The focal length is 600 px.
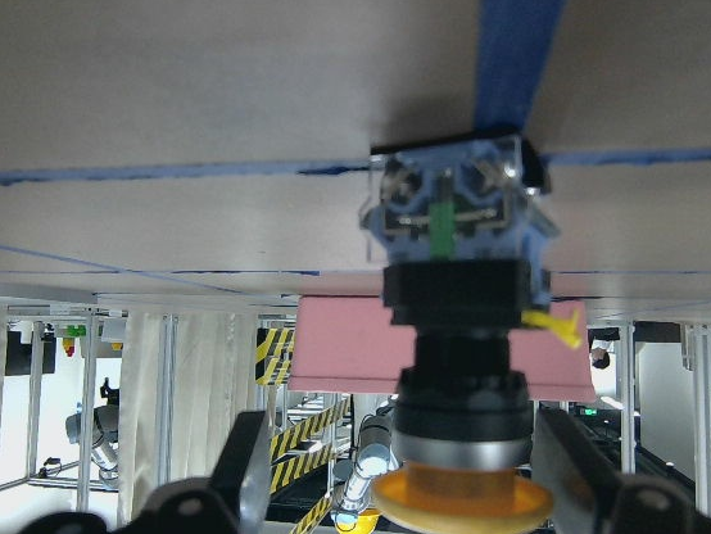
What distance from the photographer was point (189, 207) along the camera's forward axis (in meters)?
0.199

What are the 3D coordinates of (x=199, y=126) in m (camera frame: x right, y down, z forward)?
(-0.031, -0.028, 0.121)

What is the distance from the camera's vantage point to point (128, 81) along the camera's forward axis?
0.330ft

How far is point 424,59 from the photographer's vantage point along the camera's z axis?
0.295ft

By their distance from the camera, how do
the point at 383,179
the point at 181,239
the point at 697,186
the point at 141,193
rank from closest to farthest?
the point at 383,179 → the point at 697,186 → the point at 141,193 → the point at 181,239

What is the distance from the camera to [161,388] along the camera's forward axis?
4.638 feet

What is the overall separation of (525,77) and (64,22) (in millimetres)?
68

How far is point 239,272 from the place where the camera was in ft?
1.328

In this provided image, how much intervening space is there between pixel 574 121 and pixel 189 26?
0.232ft

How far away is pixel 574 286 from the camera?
0.474m

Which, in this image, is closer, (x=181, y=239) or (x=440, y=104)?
(x=440, y=104)

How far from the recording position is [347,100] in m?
0.106

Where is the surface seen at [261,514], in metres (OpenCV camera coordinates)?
(-0.022, 0.056, 0.136)

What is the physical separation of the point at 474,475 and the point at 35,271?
0.399m

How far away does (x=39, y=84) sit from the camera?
103 mm

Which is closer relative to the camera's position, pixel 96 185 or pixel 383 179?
pixel 383 179

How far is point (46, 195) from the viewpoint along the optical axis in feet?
0.608

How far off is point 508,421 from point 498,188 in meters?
0.045

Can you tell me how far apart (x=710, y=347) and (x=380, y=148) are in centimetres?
125.6

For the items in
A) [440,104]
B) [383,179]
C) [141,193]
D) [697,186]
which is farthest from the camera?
[141,193]

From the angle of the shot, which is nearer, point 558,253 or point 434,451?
point 434,451

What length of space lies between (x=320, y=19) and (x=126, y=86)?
0.041 meters

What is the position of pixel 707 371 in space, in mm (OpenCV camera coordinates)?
(685, 204, 1158)
